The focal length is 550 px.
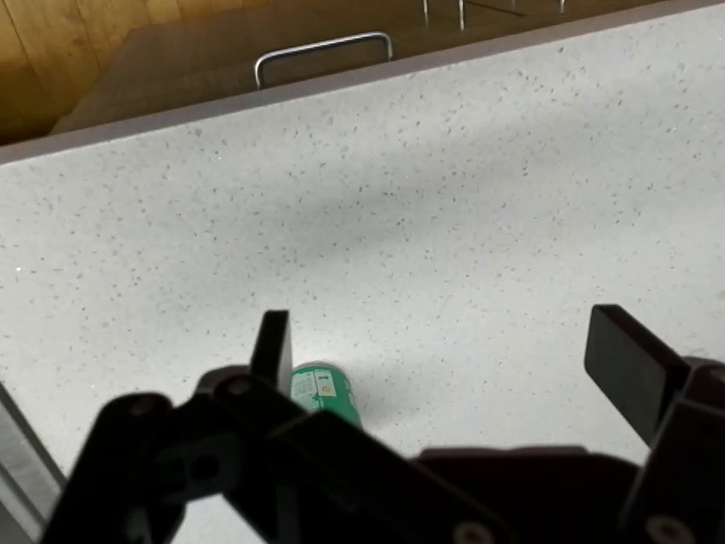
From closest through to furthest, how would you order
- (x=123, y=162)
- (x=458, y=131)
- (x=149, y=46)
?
(x=123, y=162) → (x=458, y=131) → (x=149, y=46)

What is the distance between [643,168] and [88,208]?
1.154ft

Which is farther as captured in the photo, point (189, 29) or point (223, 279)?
point (189, 29)

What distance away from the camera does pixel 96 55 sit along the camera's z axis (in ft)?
3.34

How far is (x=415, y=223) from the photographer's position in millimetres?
357

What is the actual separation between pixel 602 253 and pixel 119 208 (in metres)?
0.33

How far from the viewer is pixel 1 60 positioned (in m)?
0.98

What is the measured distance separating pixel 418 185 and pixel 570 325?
189mm

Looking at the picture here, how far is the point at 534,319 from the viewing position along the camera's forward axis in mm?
430

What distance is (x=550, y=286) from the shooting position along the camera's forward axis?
1.366 feet

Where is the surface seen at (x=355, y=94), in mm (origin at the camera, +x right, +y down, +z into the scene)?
(-4, -98, 303)

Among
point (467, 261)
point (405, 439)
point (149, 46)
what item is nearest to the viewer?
point (467, 261)

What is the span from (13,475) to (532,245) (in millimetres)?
395

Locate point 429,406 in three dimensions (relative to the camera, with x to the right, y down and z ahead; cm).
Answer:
(5.4, 10.8, 45.0)

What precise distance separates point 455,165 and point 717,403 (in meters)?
0.25

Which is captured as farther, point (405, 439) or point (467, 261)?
point (405, 439)

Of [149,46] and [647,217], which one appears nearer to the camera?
[647,217]

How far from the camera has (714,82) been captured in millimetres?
360

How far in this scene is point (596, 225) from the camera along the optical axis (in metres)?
0.40

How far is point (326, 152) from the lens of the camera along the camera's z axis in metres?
0.32

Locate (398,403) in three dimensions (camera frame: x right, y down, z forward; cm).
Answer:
(2.8, 10.4, 44.0)

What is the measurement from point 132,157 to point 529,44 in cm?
23.1

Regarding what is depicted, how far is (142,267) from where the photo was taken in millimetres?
322
